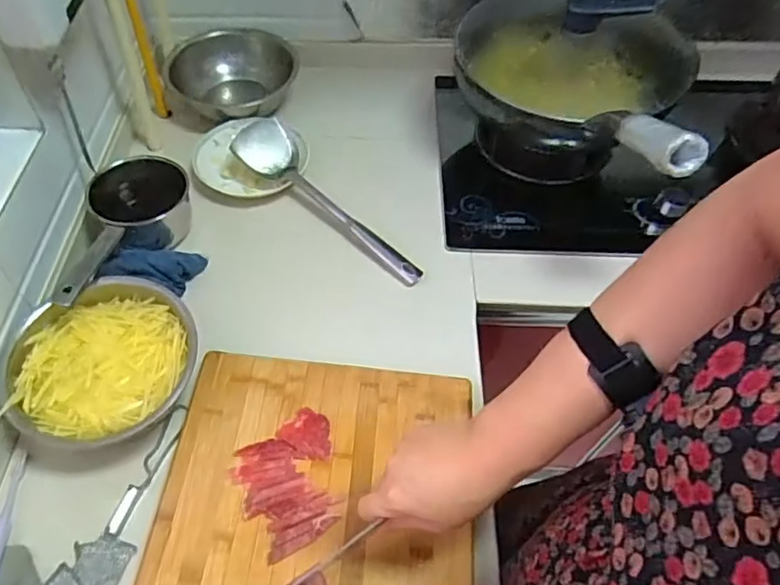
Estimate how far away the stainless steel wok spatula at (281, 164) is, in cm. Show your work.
Edge pixels: (244, 124), (408, 287)
Actual size ≈ 34.9 cm
Size in the image = √((408 - 244)² + (287 - 124)²) = 231 px
Focal length ≈ 580 px
Distance from the camera = focal length · actual size / size in the image = 580 · 34.9 / 231 = 87.6 cm
